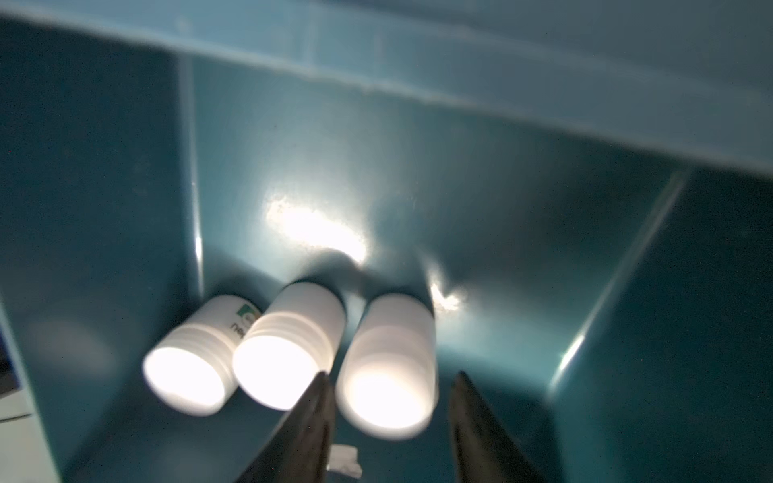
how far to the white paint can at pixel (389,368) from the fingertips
9 mm
